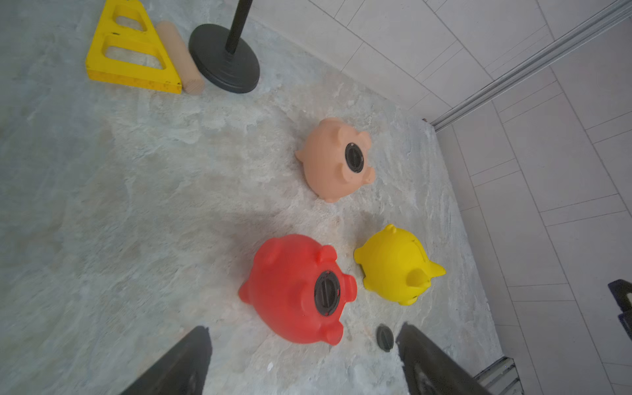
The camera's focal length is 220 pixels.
* **the wooden cylinder at <174, 44> from gripper fingertips:** 38.0 cm
* **gripper tip distance to the red piggy bank:** 12.1 cm
